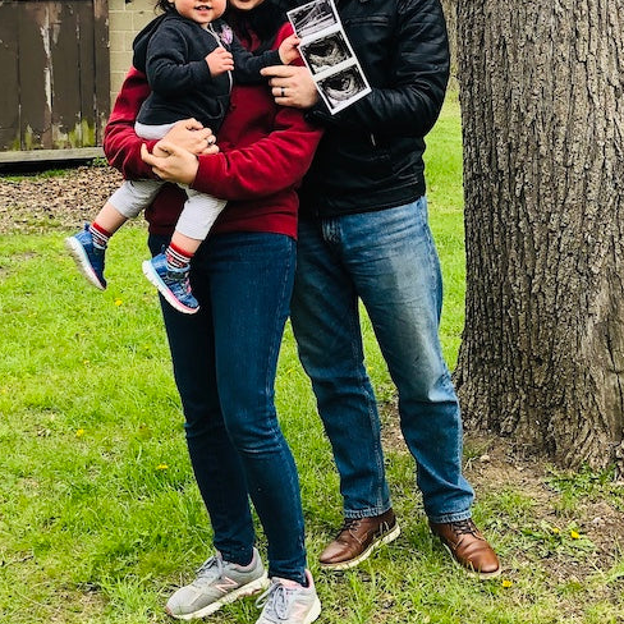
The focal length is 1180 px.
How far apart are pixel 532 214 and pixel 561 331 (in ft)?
1.38

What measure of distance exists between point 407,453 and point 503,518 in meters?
0.68

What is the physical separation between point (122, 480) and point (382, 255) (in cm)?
163

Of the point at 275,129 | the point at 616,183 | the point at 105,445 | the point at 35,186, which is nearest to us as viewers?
the point at 275,129

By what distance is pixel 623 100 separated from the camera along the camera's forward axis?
394cm

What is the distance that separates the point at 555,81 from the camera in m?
3.97

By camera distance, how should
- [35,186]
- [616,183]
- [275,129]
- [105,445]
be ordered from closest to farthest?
[275,129], [616,183], [105,445], [35,186]

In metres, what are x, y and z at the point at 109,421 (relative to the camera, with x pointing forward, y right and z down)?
(5.34, -0.91, 0.49)

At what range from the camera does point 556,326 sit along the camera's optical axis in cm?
414

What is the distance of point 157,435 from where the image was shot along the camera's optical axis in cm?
510

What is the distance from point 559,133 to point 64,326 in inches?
145

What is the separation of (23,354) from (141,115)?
10.5 ft

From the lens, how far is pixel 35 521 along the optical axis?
4329mm

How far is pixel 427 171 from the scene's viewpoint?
12.1m

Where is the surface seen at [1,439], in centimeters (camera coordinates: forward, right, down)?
(513, -134, 55)

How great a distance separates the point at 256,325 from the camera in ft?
10.8

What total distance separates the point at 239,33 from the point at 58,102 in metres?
8.97

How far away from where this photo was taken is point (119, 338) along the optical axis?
6.57 m

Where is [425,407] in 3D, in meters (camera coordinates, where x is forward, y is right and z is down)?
(3.73, 0.35, 0.30)

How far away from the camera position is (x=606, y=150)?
13.0ft

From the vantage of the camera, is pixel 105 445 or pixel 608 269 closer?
pixel 608 269

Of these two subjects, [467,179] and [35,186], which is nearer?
[467,179]

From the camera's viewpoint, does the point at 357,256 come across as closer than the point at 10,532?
Yes
